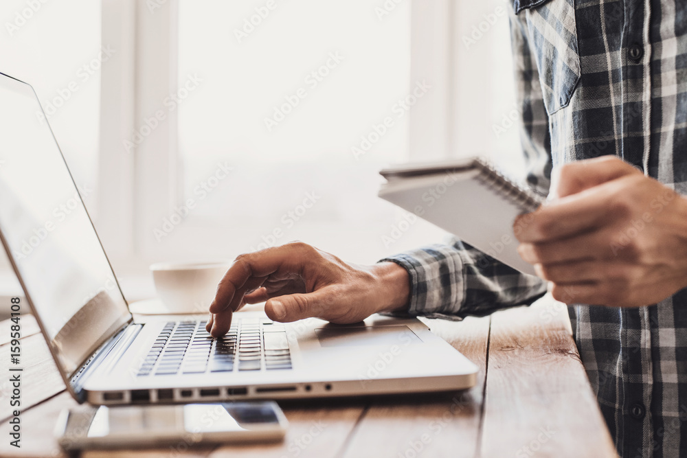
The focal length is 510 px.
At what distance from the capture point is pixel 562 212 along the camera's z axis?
431 millimetres

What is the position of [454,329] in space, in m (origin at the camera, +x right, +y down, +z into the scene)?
(0.16, 0.14, 0.73)

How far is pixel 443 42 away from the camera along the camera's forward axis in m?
1.35

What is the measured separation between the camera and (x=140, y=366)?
0.46 metres

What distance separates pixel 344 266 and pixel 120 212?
1.06 meters

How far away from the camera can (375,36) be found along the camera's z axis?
4.60 feet

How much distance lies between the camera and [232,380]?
1.32ft

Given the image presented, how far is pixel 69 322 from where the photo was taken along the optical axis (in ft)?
1.52

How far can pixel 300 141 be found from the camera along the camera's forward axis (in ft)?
4.77

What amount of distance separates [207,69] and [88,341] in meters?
1.16

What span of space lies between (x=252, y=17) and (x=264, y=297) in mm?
1022

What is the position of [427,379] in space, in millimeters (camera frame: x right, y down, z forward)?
(66, 119, 406)

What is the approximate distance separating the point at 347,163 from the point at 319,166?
0.08m

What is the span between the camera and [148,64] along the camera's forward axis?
150 centimetres

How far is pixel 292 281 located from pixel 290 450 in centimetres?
42

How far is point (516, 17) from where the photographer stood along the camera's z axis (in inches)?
34.4

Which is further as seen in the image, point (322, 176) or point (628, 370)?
point (322, 176)

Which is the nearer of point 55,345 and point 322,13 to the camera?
point 55,345

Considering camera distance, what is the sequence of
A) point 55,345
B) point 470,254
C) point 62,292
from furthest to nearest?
point 470,254
point 62,292
point 55,345

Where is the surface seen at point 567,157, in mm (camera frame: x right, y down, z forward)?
(322, -103, 740)

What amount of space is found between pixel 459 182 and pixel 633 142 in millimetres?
423

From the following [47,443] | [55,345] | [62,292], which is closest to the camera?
[47,443]

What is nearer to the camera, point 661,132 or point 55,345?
point 55,345
